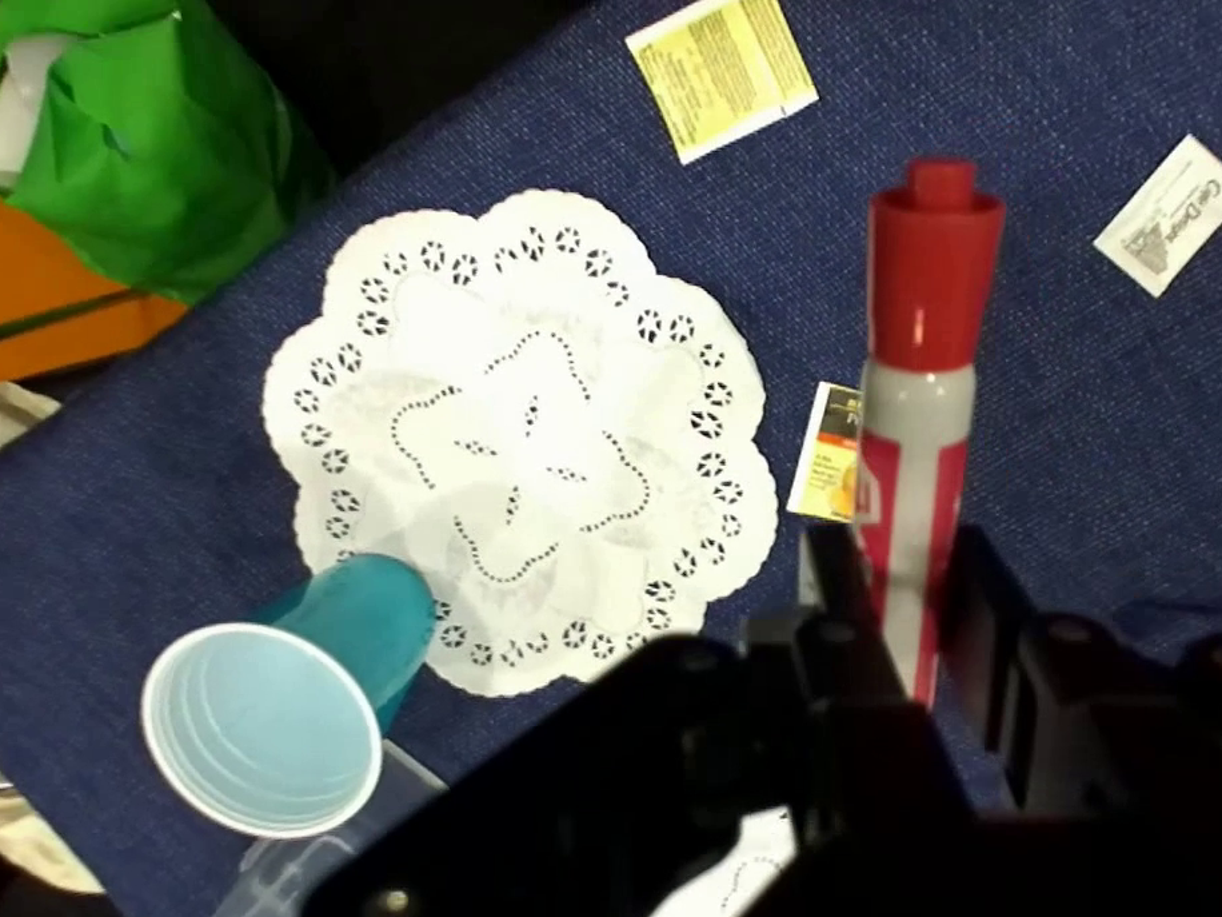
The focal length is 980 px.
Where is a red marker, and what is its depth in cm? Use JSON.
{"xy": [935, 222], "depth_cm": 12.9}
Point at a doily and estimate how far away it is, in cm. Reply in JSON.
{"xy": [514, 395], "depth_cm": 45.6}
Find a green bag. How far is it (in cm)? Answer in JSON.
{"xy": [176, 171], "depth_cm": 91.9}
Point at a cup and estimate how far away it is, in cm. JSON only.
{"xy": [276, 689], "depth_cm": 40.9}
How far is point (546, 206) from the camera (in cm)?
43.3
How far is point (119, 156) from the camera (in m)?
0.900
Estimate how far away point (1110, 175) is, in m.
0.421
